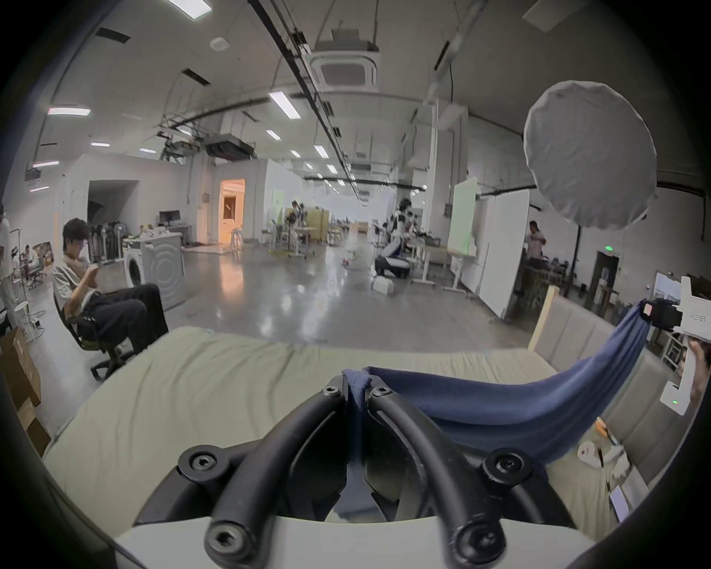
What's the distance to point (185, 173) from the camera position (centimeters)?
approx. 487.5 cm
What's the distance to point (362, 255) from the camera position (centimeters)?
approx. 594.5 cm
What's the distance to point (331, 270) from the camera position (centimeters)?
approx. 428.2 cm
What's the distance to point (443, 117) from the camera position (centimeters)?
approx. 325.5 cm
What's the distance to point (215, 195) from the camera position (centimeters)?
approx. 576.2 cm
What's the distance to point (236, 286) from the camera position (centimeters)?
approx. 290.8 cm
